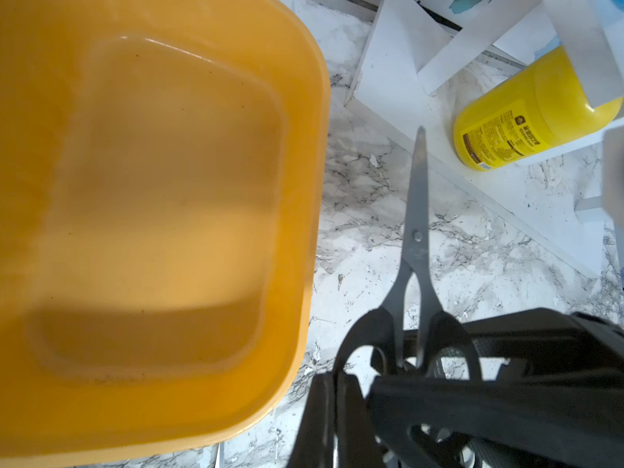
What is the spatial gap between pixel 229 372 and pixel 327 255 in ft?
0.383

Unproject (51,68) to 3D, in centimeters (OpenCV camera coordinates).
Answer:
(-15.8, -9.5, 17.4)

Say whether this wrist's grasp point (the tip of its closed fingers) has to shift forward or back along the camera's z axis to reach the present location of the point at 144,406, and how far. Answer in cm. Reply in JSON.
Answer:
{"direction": "forward", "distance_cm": 5.8}

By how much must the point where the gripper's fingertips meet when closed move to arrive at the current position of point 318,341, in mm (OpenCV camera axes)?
(0, 37, 137)

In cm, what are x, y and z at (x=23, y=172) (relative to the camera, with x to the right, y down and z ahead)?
(-16.1, -3.3, 16.0)

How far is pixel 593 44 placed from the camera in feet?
0.427

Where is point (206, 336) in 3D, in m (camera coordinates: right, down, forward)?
(-0.076, 0.071, 0.198)

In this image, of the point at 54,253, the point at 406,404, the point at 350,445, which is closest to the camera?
the point at 350,445

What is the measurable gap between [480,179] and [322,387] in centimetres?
32.1

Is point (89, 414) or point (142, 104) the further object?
point (142, 104)

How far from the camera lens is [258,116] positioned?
0.230 metres

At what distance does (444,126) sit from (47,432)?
0.374m

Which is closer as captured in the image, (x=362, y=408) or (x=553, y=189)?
(x=362, y=408)

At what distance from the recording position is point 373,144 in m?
0.275

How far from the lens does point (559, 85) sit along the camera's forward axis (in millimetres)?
187

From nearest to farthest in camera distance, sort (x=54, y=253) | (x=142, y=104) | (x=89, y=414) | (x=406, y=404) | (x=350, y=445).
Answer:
(x=350, y=445) < (x=406, y=404) < (x=89, y=414) < (x=54, y=253) < (x=142, y=104)

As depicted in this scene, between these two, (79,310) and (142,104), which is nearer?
(79,310)

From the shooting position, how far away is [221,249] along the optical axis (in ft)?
0.682

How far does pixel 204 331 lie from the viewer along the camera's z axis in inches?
7.77

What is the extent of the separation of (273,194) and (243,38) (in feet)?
0.364

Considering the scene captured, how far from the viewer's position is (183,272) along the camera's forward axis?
19.7 cm

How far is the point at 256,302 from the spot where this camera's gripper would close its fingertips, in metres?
0.128

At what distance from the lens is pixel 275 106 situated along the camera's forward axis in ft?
0.773

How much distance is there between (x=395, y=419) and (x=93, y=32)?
276mm

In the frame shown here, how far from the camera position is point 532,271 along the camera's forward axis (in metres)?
0.351

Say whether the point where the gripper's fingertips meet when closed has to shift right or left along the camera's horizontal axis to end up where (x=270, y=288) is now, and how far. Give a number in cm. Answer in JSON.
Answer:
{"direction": "left", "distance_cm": 3.9}

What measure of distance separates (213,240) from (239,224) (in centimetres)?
2.3
